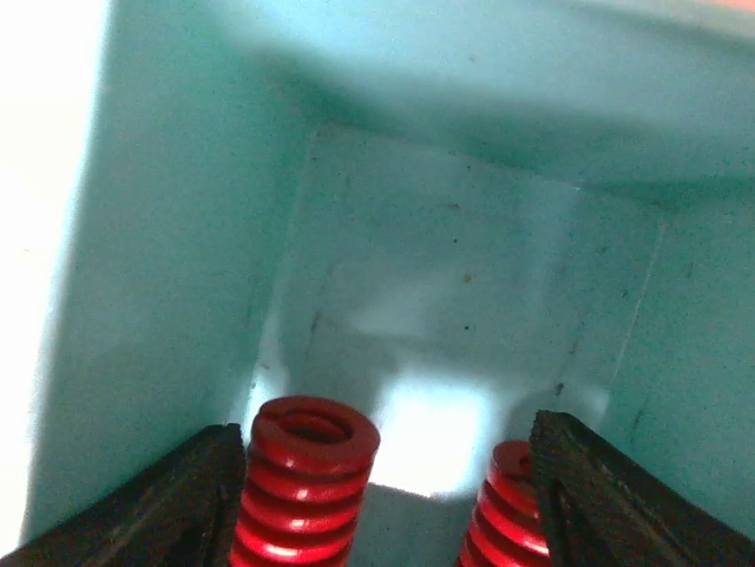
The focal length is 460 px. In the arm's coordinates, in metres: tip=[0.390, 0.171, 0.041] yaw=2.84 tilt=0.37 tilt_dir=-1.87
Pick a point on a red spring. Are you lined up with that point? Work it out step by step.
Red spring: pixel (313, 449)
Where the gripper would land: (378, 424)
Offset right in the picture: about -0.013 m
Offset up in the picture: about -0.001 m
Picture right, in the arm's axes = (cos(yaw), sin(yaw)) = (cos(2.84), sin(2.84)) = (-0.955, 0.297)
Picture up, in the arm's axes = (-sin(yaw), cos(yaw)) = (-0.297, -0.955)
Move = offset right * picture right + offset up * picture up = -0.013 * (-0.955, 0.297) + (-0.001) * (-0.297, -0.955) = (0.013, -0.003) m
Goal = tip + move = (0.390, 0.171) + (0.013, -0.003) = (0.403, 0.168) m
Length of the move = sqrt(0.013^2 + (-0.003)^2) = 0.013 m
Lined up (within 0.02 m)? 0.013 < 0.02, so yes
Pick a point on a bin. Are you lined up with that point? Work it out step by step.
Bin: pixel (452, 219)
Where the gripper would land: (378, 424)
Offset right in the picture: about 0.019 m
Offset up in the picture: about 0.046 m
Picture right, in the arm's axes = (cos(yaw), sin(yaw)) = (cos(2.84), sin(2.84)) = (-0.955, 0.297)
Picture up, in the arm's axes = (-sin(yaw), cos(yaw)) = (-0.297, -0.955)
Move = offset right * picture right + offset up * picture up = 0.019 * (-0.955, 0.297) + 0.046 * (-0.297, -0.955) = (-0.032, -0.038) m
Goal = tip + move = (0.390, 0.171) + (-0.032, -0.038) = (0.358, 0.133) m
Length of the move = sqrt((-0.032)^2 + (-0.038)^2) = 0.050 m
Lined up (within 0.02 m)? 0.050 >= 0.02, so no
